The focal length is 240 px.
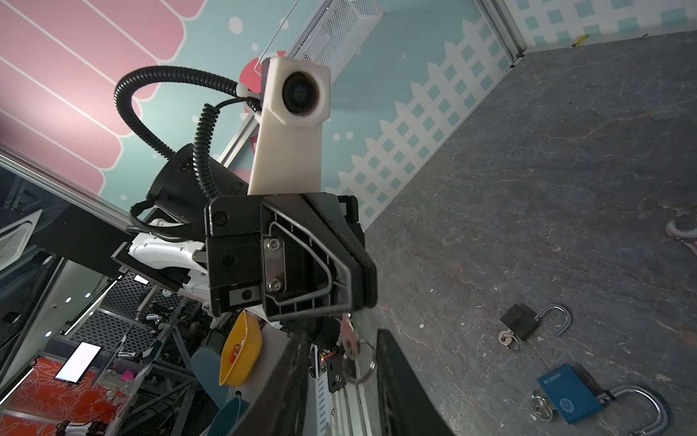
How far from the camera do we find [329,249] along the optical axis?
0.093 metres

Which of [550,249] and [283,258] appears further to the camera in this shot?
[550,249]

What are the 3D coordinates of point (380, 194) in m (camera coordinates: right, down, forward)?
(0.120, -0.042, 0.777)

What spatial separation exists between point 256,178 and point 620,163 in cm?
45.5

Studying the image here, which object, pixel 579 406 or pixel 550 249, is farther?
pixel 550 249

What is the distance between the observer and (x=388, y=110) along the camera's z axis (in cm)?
67.9

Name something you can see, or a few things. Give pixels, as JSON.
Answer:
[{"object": "key", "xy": [347, 329]}]

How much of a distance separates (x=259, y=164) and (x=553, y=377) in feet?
1.131

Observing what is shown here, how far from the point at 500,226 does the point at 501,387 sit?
0.218 metres

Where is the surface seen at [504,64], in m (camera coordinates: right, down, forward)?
(0.451, -0.374, 0.676)

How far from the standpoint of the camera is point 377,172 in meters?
0.747

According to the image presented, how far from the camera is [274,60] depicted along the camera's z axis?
0.421 ft

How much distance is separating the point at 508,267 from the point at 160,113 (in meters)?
0.796

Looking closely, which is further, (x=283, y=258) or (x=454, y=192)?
(x=454, y=192)

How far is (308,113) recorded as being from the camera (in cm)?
14.4

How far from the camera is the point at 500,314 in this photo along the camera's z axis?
0.334 m

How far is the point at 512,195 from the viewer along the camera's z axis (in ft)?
1.371

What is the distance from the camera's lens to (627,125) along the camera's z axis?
0.338 meters
